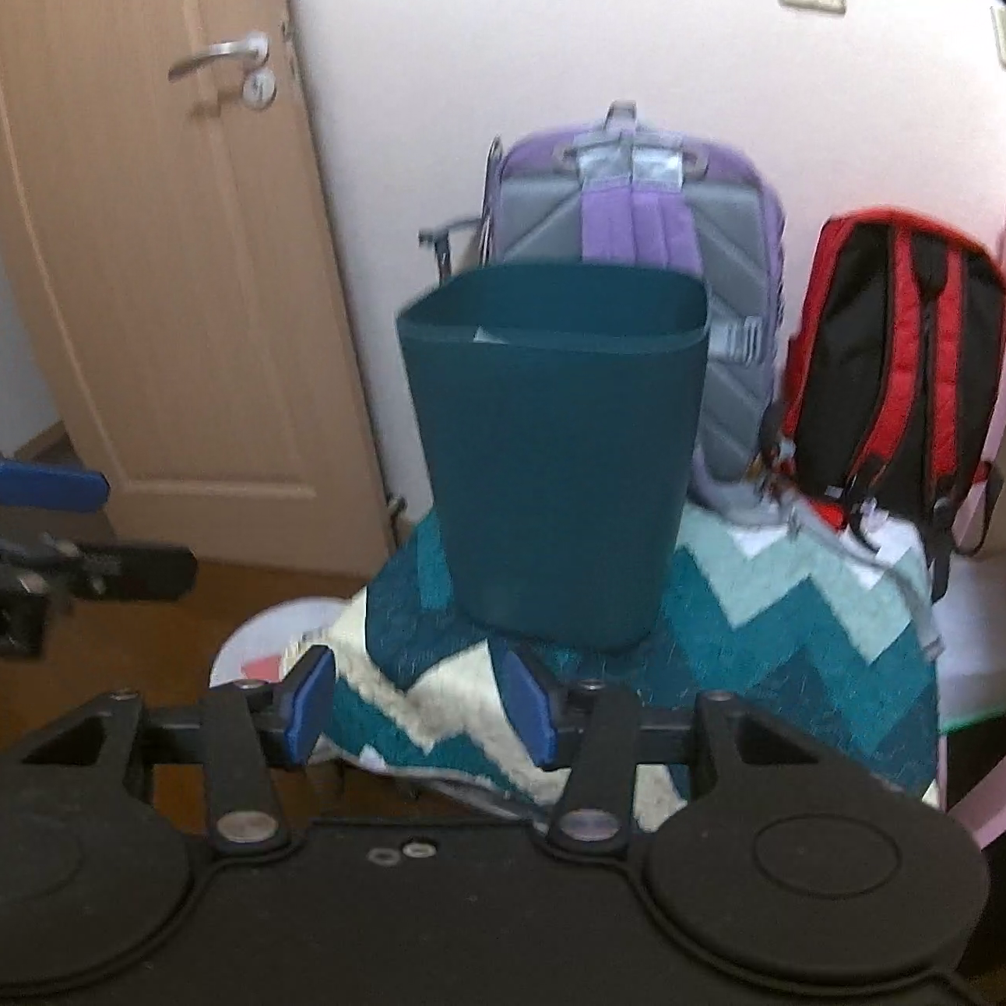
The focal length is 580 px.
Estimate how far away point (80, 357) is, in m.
1.050
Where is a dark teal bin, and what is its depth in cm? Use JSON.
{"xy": [556, 381], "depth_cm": 34.3}
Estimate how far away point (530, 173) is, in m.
0.517
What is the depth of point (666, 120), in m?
0.535
